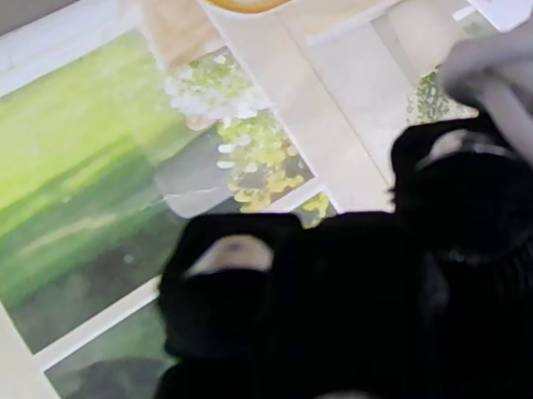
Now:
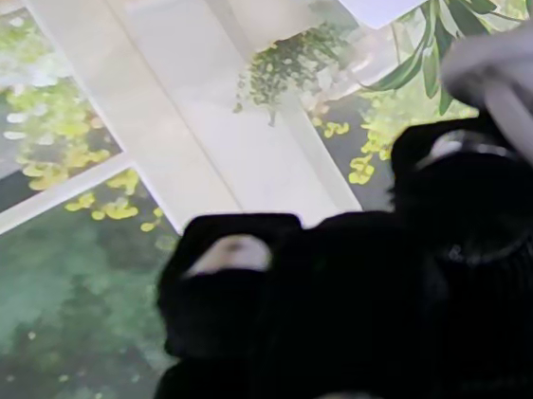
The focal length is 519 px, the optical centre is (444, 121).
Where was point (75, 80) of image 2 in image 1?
[271, 111]
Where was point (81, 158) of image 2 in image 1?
[280, 184]
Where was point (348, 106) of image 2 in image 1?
hidden
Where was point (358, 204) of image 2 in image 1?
hidden
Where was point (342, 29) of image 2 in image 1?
hidden
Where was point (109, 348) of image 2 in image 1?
hidden
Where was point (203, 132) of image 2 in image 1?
[379, 155]
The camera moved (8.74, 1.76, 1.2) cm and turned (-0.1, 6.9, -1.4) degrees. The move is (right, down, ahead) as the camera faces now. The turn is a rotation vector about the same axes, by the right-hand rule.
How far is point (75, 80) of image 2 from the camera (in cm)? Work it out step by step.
Same point in image 1: (271, 111)
Lens distortion: small
With the camera's turn undone = (271, 111) rotated by (0.1, -6.9, 1.4) degrees = (199, 104)
Shift in x = 199 − 75 = 124 px
Pixels from centre = 199 − 444 = -245 px
Depth = (focal length × move right − pixels from centre × move ahead) ÷ shift = (519 × 8.74 − (-245) × 1.2) ÷ 124 = (4536.06 − (-294)) ÷ 124 = 4830.06 ÷ 124 = 39.0 cm
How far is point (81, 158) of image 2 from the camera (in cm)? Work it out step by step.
Same point in image 1: (280, 184)
Lens distortion: small
With the camera's turn undone = (280, 184) rotated by (0.1, -6.9, 1.4) degrees = (207, 181)
Shift in x = 207 − 81 = 126 px
Pixels from centre = 207 − 444 = -237 px
Depth = (focal length × move right − pixels from centre × move ahead) ÷ shift = (519 × 8.74 − (-237) × 1.2) ÷ 126 = (4536.06 − (-284.4)) ÷ 126 = 4820.46 ÷ 126 = 38.3 cm
